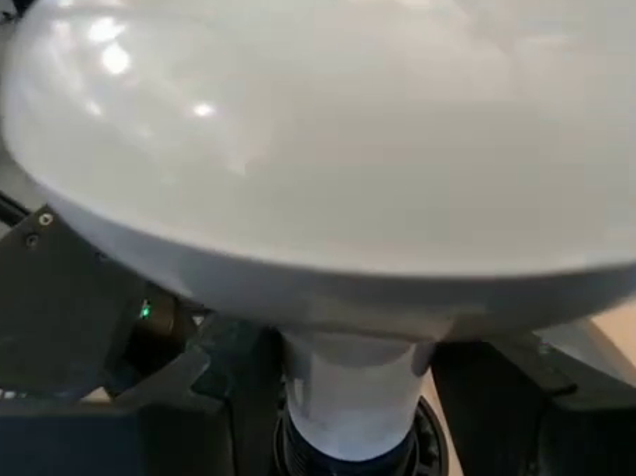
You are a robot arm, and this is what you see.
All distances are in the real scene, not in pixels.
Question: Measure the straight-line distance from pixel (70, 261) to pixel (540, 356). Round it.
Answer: Approximately 13 cm.

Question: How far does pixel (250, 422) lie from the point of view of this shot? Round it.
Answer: It's about 7 cm away.

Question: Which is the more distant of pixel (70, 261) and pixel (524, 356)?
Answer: pixel (70, 261)

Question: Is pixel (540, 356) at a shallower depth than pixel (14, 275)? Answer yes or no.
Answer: yes

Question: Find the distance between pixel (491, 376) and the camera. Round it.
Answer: Depth: 7 cm.

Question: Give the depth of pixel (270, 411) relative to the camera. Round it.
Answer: I'd estimate 8 cm.

